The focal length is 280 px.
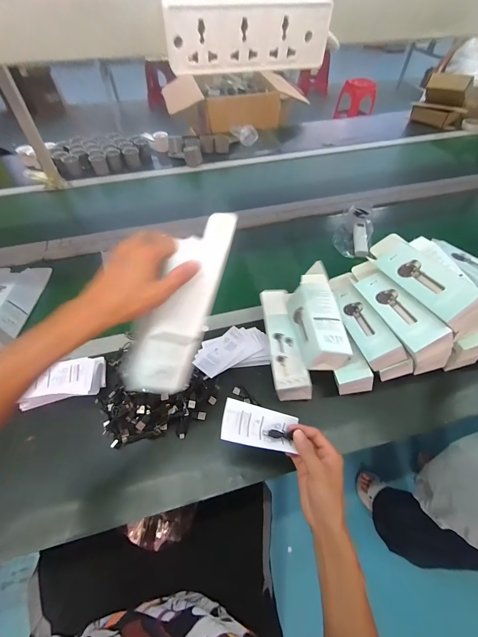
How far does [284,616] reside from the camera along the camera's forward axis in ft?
2.796

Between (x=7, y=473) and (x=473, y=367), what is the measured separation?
935 millimetres

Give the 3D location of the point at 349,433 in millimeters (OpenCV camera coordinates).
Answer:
(207, 214, 525)

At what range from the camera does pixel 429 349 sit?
44.7 centimetres

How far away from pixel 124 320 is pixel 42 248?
2.447ft

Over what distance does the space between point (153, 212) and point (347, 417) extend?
118.5 centimetres

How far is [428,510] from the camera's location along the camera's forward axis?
0.617 m

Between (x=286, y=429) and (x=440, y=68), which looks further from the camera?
(x=440, y=68)

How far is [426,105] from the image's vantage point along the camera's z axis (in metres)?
1.362

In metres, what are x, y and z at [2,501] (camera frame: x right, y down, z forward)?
(-0.403, 0.311, 0.479)

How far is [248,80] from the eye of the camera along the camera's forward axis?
1536 millimetres

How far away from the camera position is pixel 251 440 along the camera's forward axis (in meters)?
0.379

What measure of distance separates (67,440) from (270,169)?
1.183m

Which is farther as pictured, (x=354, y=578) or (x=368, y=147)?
(x=368, y=147)

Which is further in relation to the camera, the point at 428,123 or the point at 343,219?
the point at 428,123

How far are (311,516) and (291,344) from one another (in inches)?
10.52

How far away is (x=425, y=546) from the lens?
82.5 centimetres

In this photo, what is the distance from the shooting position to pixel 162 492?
45.2 centimetres

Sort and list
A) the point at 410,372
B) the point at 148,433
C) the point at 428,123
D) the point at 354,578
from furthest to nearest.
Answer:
the point at 428,123, the point at 410,372, the point at 148,433, the point at 354,578

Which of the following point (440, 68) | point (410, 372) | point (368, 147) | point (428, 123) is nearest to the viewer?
point (410, 372)

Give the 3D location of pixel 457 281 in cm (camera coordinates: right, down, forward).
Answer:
(31.9, -5.4, 41.1)

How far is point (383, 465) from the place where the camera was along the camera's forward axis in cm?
117.7

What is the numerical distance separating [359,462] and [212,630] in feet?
3.792
